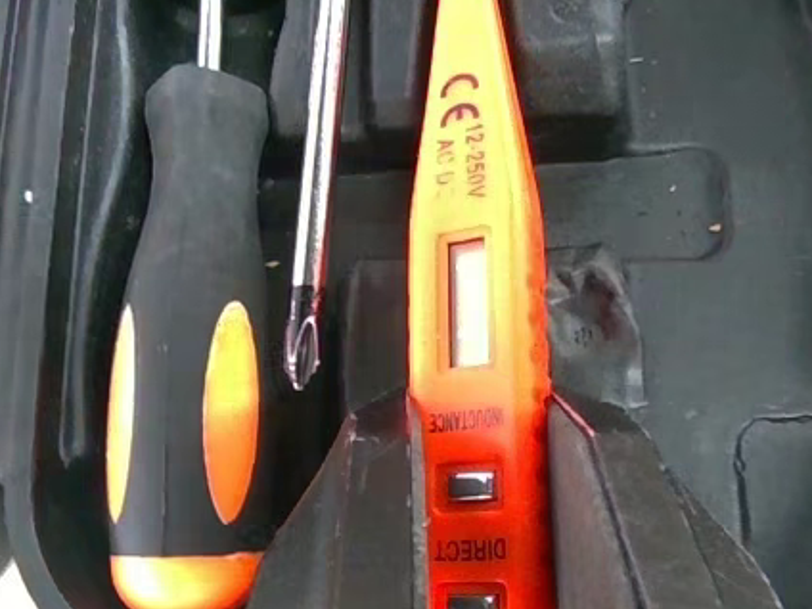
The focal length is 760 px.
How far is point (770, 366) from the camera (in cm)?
11.3
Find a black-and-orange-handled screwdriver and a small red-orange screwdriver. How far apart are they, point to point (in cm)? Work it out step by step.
Black-and-orange-handled screwdriver: at (186, 410), depth ~ 10.2 cm
Small red-orange screwdriver: at (475, 324), depth ~ 9.4 cm
Gap across the image ~ 4.0 cm
Depth gap = 10.2 - 9.4 = 0.8 cm
Straight-line distance = sqrt(gap across the image**2 + depth gap**2) = sqrt(4.0**2 + 0.8**2) = 4.1 cm
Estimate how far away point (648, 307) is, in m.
0.117
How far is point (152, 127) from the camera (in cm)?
11.7
